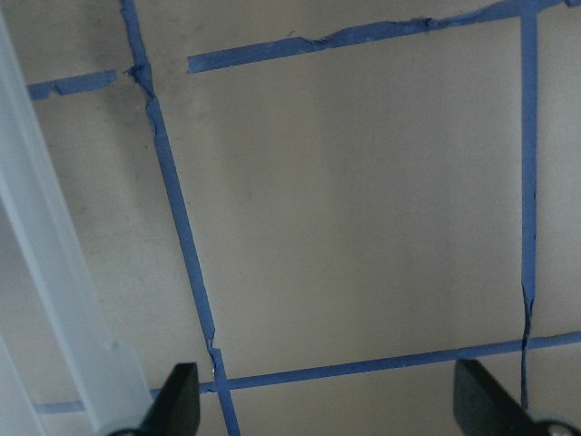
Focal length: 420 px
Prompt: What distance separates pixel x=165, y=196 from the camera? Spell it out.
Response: Eleven inches.

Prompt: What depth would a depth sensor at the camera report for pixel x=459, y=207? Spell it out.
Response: Eleven inches.

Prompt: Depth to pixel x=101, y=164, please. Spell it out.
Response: Eleven inches.

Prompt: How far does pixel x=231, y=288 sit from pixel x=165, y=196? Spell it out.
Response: Three inches.

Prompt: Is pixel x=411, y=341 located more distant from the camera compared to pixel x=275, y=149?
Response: Yes.

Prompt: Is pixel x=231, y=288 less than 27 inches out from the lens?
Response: Yes.

